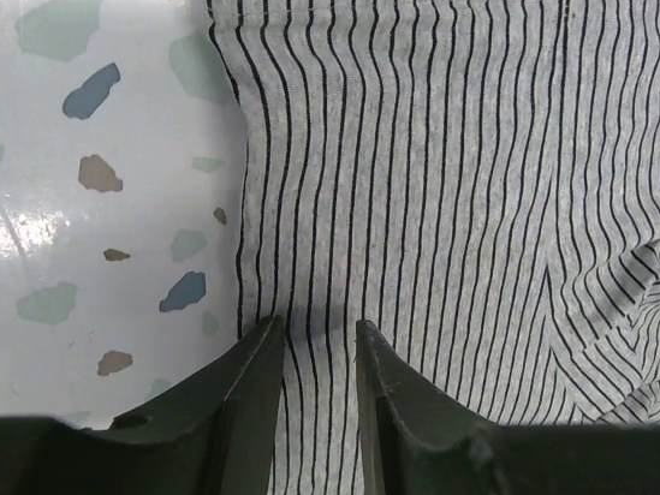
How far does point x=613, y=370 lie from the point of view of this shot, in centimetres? around 22.6 cm
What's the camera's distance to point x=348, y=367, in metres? around 0.168 m
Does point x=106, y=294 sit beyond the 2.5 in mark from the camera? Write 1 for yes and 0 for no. 1
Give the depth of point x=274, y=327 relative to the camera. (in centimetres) around 13.4 cm
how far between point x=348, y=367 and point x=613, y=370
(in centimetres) around 14.8 cm
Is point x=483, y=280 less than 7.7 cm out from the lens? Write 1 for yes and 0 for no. 0
